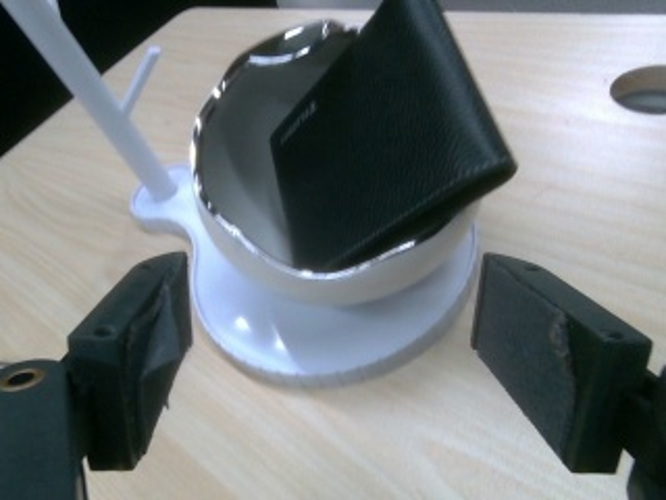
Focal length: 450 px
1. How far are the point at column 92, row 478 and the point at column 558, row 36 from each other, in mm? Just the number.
427
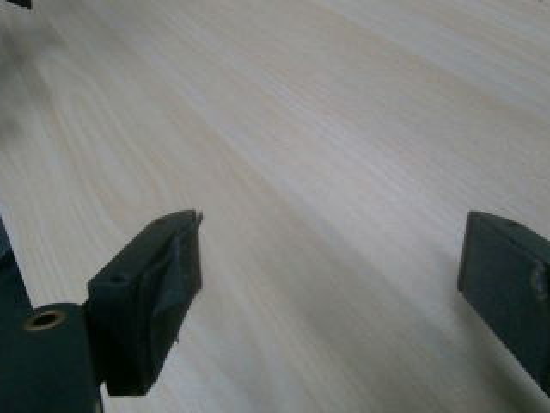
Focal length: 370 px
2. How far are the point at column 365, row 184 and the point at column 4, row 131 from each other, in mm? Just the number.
223
